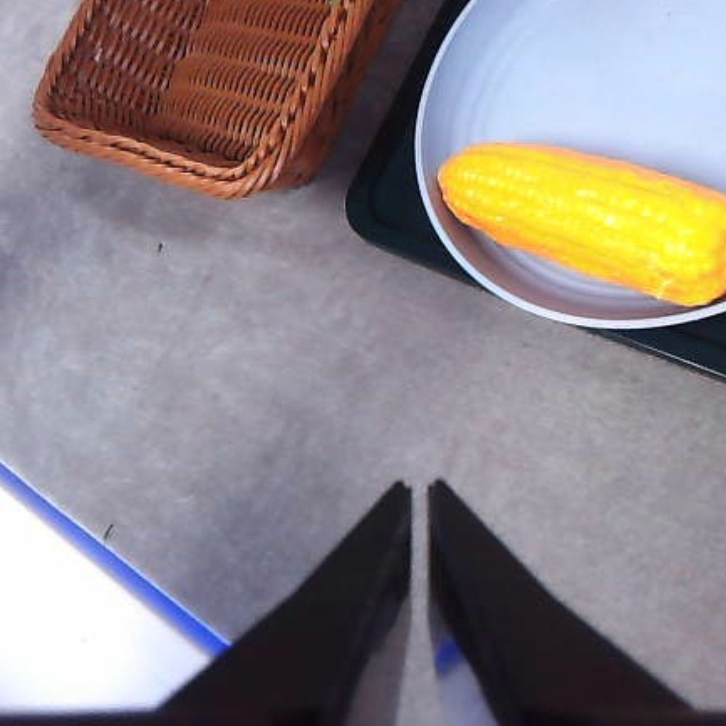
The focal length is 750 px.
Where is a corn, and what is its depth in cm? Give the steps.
Pixel: (597, 220)
Opposite edges: (578, 272), (616, 159)
Apparent size = √((616 − 578)² + (272 − 159)²) = 119 px
Actual size ≈ 4.5 cm
Distance = focal length × actual size / apparent size = 750 × 4.5 / 119 = 28.4 cm
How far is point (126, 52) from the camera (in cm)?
44.2
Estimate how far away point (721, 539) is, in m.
0.269
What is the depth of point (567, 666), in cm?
7.0
